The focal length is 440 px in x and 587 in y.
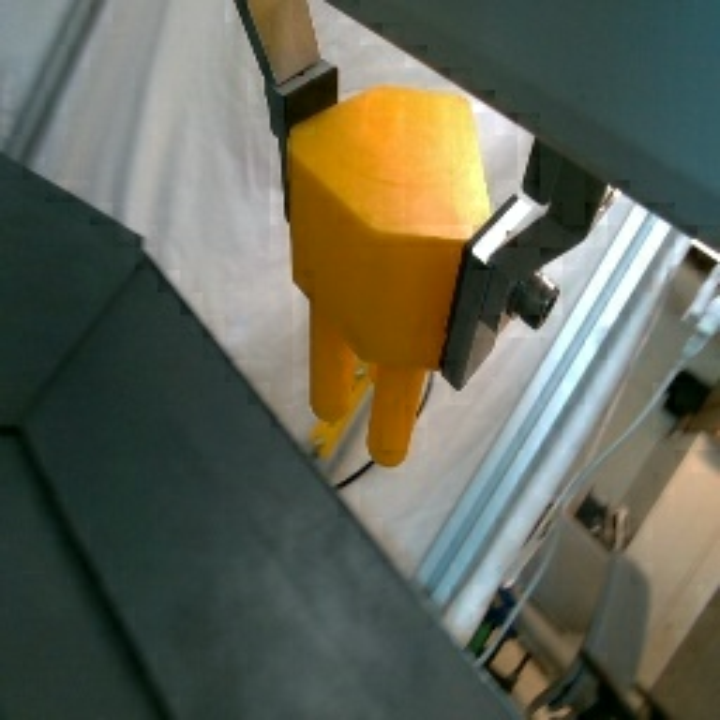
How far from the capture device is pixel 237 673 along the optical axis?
0.358m

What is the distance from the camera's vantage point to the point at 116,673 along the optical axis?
0.339 meters

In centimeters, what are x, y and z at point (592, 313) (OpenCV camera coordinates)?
(25.3, -3.9, 46.1)

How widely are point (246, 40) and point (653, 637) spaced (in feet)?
13.800

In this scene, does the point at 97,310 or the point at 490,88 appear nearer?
the point at 490,88

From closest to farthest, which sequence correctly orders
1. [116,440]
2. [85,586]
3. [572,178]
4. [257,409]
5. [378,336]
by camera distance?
[572,178], [378,336], [85,586], [116,440], [257,409]

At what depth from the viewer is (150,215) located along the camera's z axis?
2.454 feet

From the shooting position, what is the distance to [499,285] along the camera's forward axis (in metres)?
0.113

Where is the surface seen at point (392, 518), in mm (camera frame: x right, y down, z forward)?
(49, 140, 527)

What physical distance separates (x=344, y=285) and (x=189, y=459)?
14.30 inches

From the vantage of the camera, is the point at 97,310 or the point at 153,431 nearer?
the point at 153,431

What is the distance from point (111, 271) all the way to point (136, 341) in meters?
0.085

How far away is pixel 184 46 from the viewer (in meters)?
0.764

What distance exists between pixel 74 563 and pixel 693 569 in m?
4.549

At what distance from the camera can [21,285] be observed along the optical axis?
1.451 ft

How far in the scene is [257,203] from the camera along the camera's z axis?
69.2 cm

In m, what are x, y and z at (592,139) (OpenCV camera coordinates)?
(0.039, -0.027, 0.071)

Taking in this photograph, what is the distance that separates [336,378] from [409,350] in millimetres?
50

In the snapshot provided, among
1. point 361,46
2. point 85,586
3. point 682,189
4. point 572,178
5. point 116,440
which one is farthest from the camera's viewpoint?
point 361,46

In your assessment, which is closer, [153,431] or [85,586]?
[85,586]

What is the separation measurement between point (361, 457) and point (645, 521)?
4.508 m

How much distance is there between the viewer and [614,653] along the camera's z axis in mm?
1645

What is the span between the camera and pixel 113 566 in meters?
0.382
